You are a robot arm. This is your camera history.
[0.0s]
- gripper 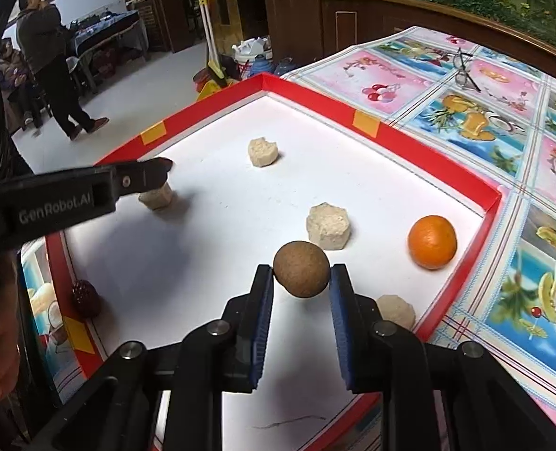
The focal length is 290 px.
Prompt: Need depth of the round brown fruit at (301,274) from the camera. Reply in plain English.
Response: Roughly 113 mm from the viewpoint.

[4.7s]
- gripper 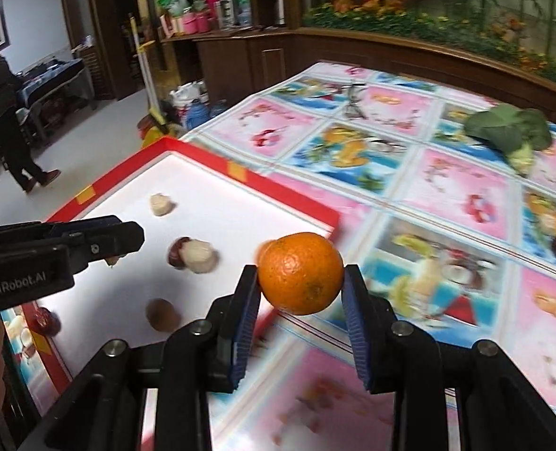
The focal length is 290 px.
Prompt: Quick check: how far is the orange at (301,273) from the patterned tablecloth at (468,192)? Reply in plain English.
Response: Around 257 mm.

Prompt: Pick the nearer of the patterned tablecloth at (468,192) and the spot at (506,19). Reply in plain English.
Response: Closer: the patterned tablecloth at (468,192)

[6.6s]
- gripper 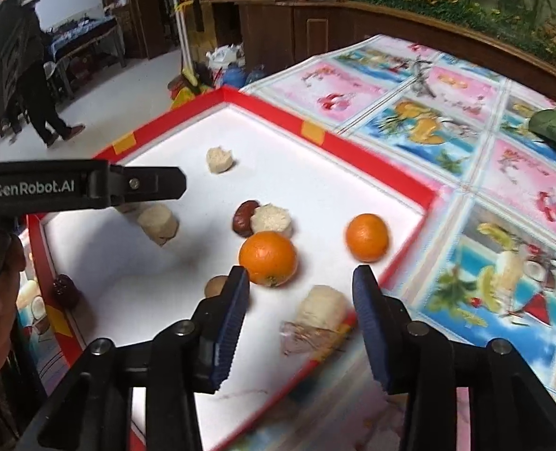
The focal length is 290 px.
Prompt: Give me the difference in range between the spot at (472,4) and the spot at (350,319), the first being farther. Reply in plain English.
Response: The spot at (472,4) sits 545 mm further back.

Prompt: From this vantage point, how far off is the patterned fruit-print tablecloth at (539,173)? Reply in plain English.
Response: About 225 mm from the camera.

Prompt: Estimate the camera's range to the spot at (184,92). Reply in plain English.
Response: The depth is 1810 mm.

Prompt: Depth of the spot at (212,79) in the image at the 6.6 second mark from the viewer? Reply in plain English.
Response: Approximately 1719 mm.

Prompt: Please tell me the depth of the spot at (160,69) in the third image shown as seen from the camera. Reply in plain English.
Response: Somewhere near 2447 mm.

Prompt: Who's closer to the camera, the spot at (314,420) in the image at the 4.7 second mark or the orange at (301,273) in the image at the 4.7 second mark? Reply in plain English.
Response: Looks like the orange at (301,273) in the image at the 4.7 second mark.

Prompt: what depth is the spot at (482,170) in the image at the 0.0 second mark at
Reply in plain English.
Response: Approximately 197 mm.

